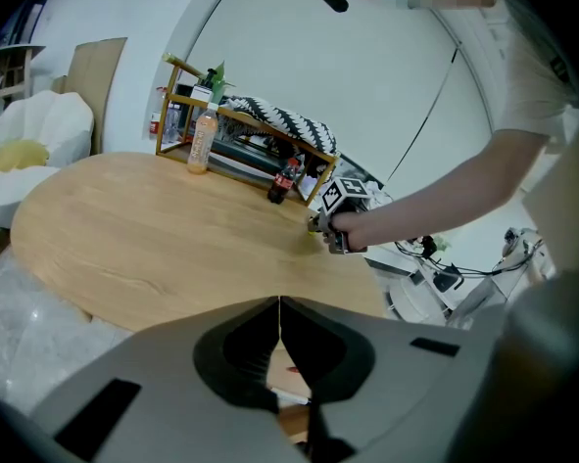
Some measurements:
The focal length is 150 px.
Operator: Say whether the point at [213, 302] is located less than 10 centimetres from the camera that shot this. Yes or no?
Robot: no
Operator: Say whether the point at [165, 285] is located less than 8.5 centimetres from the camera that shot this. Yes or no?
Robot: no
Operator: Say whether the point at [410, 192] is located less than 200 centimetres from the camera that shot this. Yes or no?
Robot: yes
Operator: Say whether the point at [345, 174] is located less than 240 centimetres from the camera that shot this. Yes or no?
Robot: yes
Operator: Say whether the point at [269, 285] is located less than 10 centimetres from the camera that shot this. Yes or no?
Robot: no
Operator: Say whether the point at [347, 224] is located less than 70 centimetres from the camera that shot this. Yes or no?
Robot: yes
